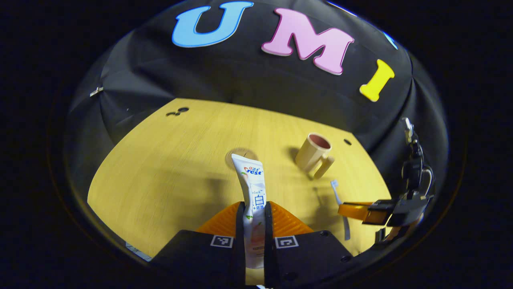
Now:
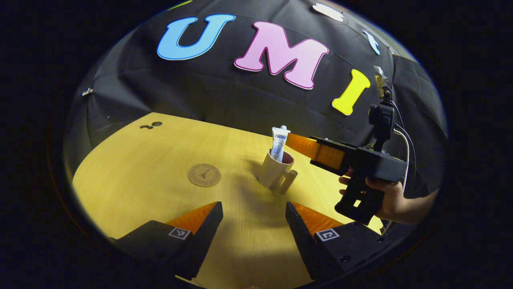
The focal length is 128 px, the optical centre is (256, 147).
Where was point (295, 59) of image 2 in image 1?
[324, 45]
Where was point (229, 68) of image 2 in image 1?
[257, 52]
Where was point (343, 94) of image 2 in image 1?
[370, 81]
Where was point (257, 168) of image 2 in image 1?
[293, 151]
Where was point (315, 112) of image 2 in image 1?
[343, 96]
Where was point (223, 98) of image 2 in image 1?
[251, 81]
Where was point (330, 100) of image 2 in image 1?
[358, 86]
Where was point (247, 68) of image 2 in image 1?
[275, 52]
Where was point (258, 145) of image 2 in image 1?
[289, 125]
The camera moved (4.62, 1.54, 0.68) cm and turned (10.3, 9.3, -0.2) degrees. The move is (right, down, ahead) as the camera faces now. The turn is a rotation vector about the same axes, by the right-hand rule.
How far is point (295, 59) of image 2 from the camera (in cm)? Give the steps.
In image 1: (324, 45)
Lens distortion: too large to triangulate
Depth ≈ 39.6 cm
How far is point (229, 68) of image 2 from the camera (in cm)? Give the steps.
In image 1: (257, 52)
Lens distortion: too large to triangulate
Depth ≈ 41.5 cm
